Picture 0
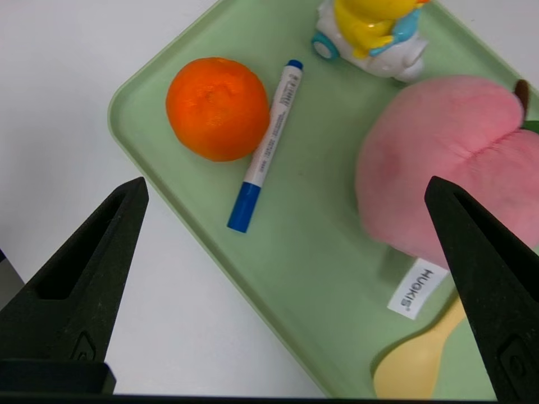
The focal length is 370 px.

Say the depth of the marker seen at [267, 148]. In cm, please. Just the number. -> 28.5
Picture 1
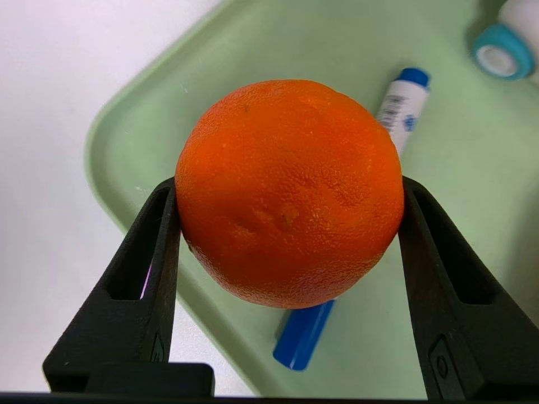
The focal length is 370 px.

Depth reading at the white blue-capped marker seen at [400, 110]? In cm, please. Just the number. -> 16.3
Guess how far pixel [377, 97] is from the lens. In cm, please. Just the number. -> 17.3
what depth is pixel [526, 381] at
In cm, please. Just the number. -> 6.4
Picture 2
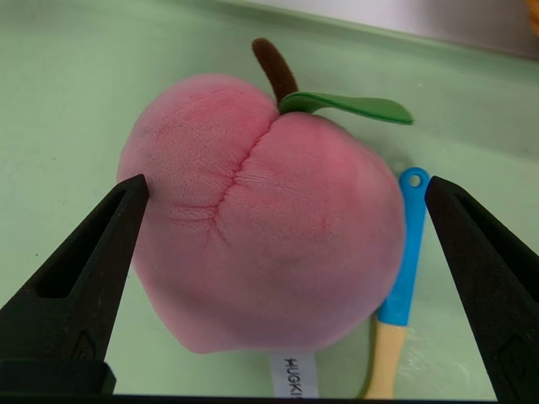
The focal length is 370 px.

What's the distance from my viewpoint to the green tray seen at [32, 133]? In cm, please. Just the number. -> 23.3
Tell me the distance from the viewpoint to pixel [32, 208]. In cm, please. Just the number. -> 23.2
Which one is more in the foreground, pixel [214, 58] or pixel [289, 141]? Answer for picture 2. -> pixel [289, 141]
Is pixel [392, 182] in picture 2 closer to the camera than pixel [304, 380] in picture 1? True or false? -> true
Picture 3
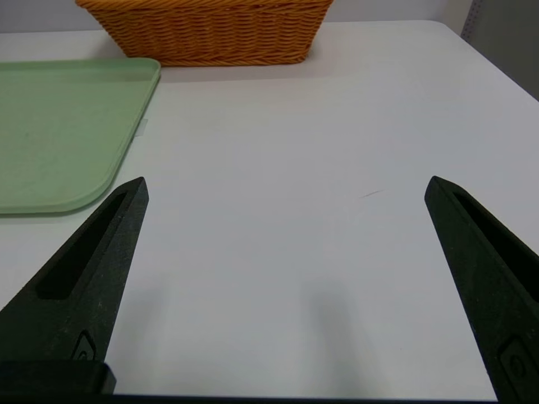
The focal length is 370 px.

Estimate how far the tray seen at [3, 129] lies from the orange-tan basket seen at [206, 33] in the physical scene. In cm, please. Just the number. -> 23.5
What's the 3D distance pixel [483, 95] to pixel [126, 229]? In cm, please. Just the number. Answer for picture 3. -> 40.9
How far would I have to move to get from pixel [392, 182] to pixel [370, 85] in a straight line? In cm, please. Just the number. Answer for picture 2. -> 8.5
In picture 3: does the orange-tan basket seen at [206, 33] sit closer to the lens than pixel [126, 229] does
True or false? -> false
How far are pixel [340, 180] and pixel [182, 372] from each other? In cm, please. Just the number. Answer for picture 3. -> 17.8
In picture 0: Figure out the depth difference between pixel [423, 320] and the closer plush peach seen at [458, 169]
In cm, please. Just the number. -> 6.8
